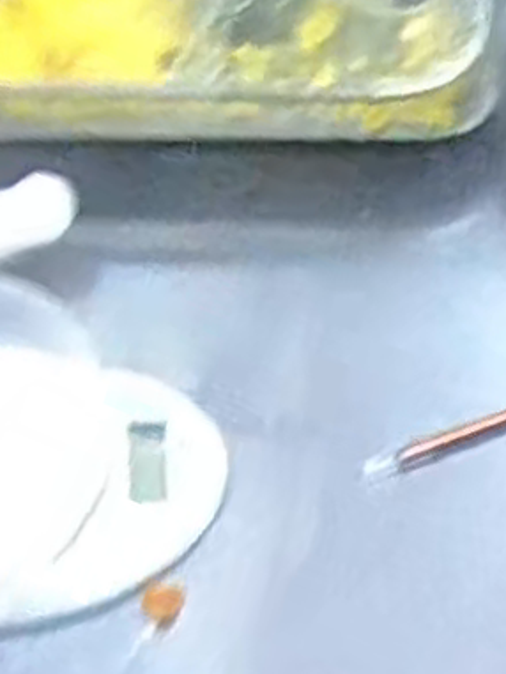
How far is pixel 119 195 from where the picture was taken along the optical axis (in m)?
0.681

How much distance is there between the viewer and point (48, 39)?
0.671 metres

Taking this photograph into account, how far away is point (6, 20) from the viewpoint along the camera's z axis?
2.208 ft

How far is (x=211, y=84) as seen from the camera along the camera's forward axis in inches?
23.51

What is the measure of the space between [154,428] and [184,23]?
249 mm

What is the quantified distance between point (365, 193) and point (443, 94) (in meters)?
0.088

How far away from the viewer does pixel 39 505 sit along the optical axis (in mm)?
533

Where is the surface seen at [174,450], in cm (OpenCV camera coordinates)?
(-3.3, 4.9, 54.3)

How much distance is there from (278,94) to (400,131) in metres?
0.065

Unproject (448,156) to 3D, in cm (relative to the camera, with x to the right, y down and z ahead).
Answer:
(10.6, -9.8, 66.3)

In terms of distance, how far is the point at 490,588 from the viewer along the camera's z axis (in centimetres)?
50.3

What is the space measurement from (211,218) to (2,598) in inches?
9.89

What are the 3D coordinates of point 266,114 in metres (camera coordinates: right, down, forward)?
(0.007, -0.109, 0.604)

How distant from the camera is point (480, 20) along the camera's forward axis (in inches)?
23.73

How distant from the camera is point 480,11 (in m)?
0.603

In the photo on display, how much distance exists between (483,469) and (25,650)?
0.203 metres

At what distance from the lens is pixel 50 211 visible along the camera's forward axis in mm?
615
